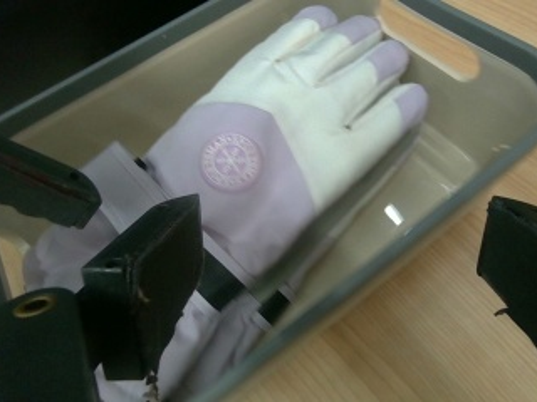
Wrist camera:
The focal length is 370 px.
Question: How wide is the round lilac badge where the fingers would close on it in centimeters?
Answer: 2.8

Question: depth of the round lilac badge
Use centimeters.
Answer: 17.7

